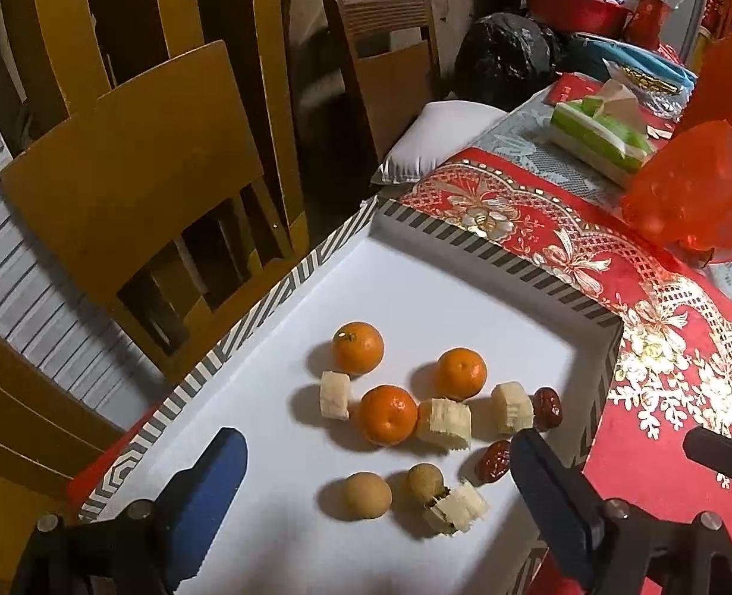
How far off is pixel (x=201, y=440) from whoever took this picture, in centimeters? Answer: 20.6 centimeters
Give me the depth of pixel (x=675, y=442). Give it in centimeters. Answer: 19.2 centimeters
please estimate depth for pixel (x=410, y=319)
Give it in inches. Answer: 10.4 inches
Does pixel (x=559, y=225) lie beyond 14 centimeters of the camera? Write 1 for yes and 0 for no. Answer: 1
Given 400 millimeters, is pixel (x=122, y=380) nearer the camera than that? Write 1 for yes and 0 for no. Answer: 0
